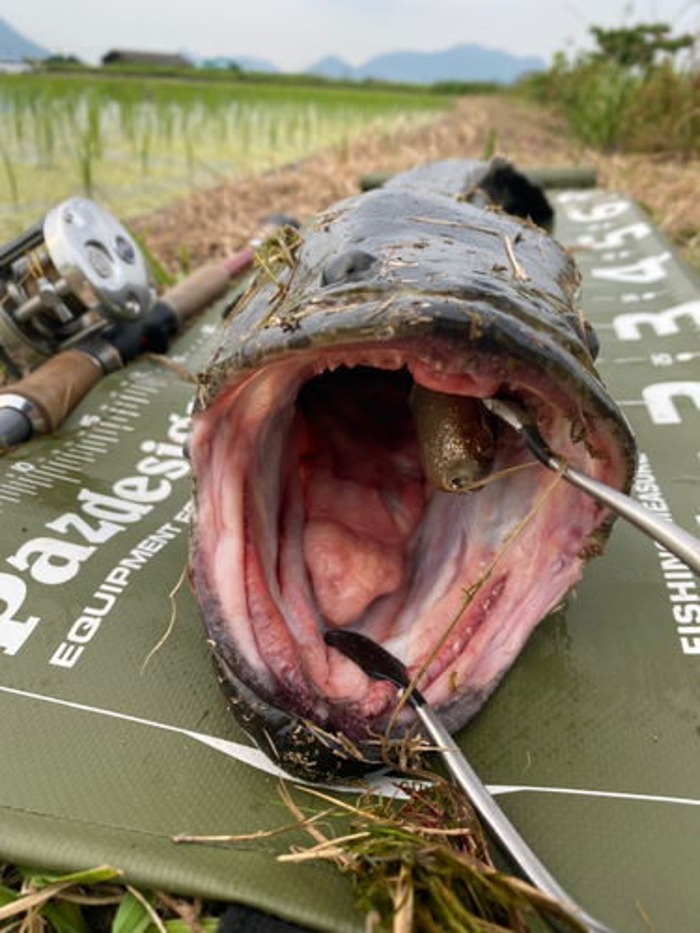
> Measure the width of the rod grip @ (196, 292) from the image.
2.1cm
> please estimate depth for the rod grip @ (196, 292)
54.8cm
